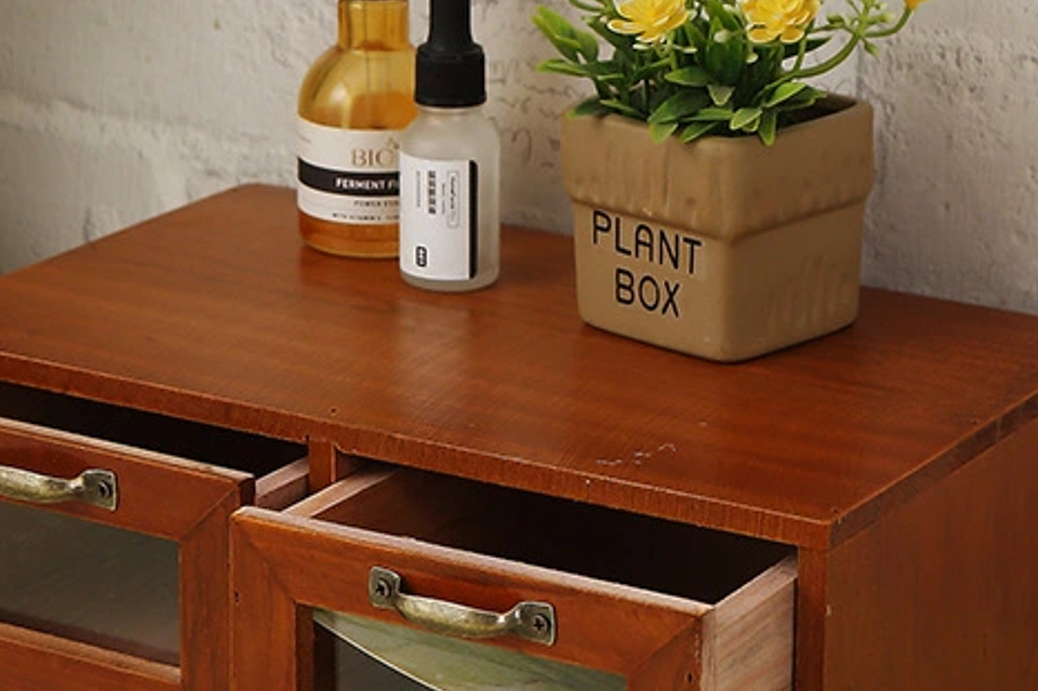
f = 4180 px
the small white dropper bottle @ 450,158 z-depth	1100 mm.
additional distance the amber glass bottle @ 361,83 beyond point 772,467	150 mm.
depth reading for the wooden desk organizer	1037 mm.
